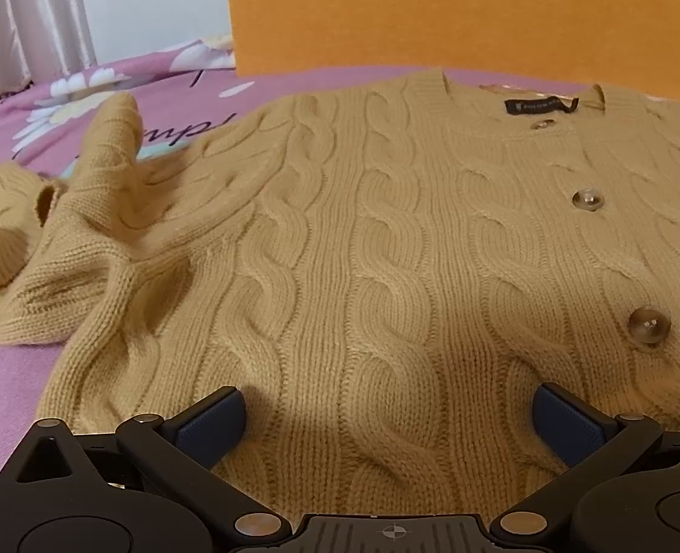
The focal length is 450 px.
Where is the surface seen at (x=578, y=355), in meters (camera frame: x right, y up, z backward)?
(0.085, -0.028, -0.145)

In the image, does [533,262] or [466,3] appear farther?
[466,3]

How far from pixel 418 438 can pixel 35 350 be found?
7.29 inches

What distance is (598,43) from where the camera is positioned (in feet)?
1.066

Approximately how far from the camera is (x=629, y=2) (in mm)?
290

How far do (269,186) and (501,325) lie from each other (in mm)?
150

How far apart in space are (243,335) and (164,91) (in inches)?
13.74

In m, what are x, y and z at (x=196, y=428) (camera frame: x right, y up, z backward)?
(-0.038, -0.038, -0.107)

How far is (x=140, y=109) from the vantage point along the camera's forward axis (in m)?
0.386

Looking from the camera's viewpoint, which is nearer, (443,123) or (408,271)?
(408,271)

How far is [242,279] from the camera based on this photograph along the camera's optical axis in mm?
197

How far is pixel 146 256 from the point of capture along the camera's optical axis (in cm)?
18.3

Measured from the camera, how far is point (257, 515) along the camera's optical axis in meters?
0.065

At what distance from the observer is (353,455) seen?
5.17 inches

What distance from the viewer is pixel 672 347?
136 millimetres

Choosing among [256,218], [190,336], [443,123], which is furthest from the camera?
[443,123]

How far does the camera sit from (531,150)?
0.830ft

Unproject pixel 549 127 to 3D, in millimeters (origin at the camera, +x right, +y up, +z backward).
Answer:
(138, 101, -269)

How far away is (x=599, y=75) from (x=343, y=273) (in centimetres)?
33.9

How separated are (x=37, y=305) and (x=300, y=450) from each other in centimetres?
13.6

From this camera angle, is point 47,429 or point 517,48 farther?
point 517,48

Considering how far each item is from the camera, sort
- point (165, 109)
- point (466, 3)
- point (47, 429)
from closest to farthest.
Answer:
point (47, 429)
point (466, 3)
point (165, 109)

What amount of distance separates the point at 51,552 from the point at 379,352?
0.127 meters
